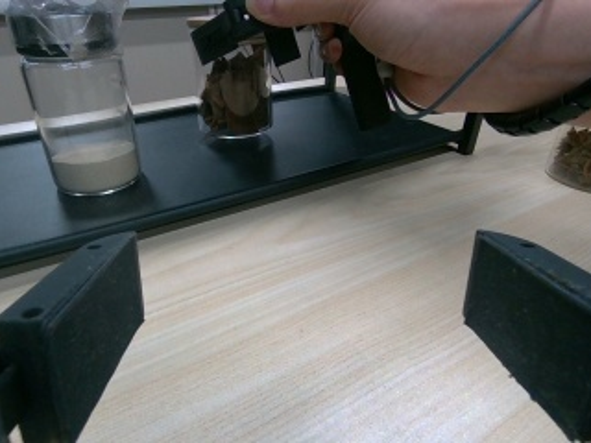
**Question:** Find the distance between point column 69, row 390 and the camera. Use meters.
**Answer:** about 0.065 meters

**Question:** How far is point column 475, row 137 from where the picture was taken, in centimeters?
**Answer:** about 34.5 centimeters

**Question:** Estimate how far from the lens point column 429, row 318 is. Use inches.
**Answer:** about 7.2 inches

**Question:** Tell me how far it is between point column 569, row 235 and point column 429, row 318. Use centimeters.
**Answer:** about 12.6 centimeters

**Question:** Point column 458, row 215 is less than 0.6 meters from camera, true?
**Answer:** yes

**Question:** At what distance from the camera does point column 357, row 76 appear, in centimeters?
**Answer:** about 26.9 centimeters

